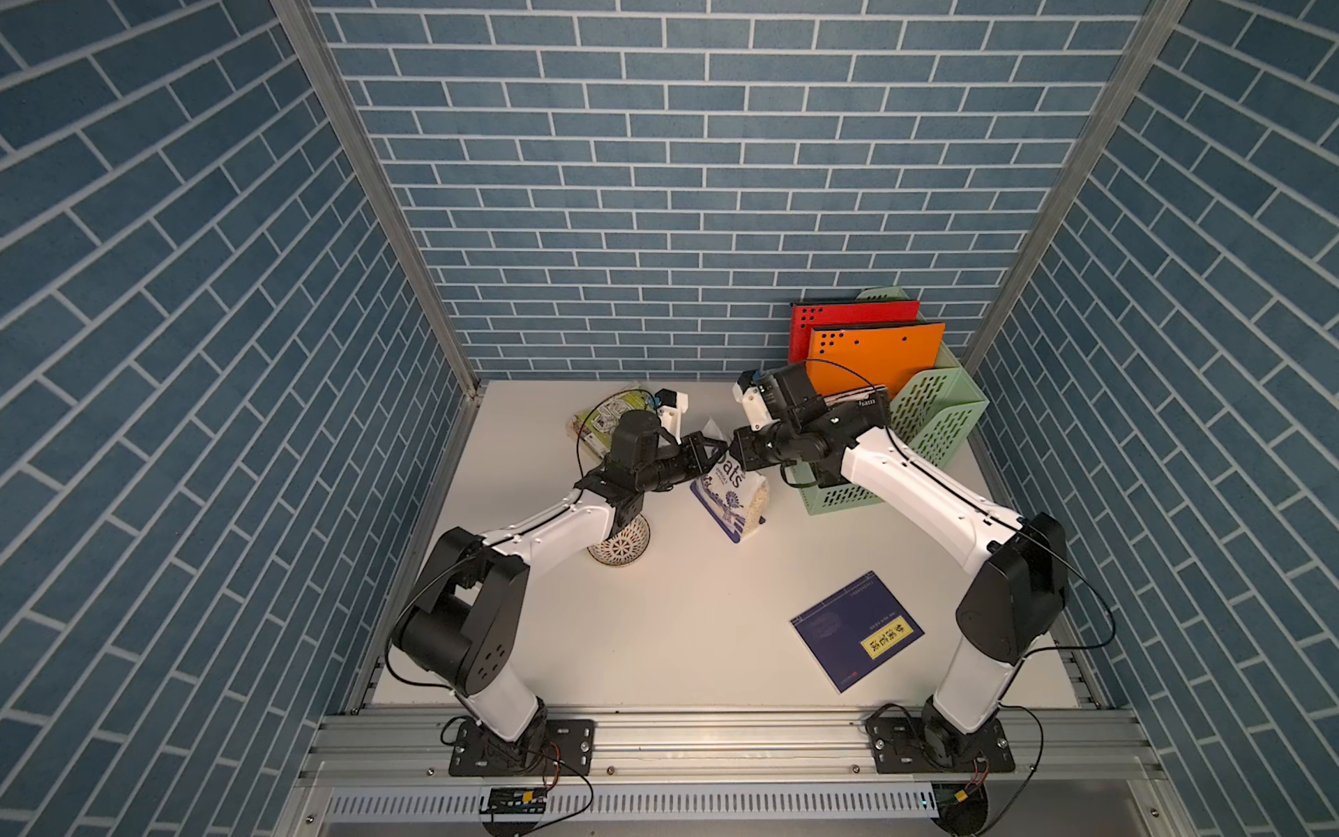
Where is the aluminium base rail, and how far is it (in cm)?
(634, 750), 76.2 cm
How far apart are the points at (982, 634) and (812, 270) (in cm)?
74.3
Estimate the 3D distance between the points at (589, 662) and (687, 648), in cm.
15.9
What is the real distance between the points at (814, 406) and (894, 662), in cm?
47.4
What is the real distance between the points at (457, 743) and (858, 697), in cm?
61.0
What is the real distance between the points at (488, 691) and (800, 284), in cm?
88.7
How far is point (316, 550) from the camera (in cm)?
76.3
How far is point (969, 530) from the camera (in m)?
0.489
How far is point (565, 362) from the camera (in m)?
1.227
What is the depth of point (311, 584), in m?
0.751
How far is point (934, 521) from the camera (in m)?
0.522
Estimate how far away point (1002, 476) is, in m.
1.120
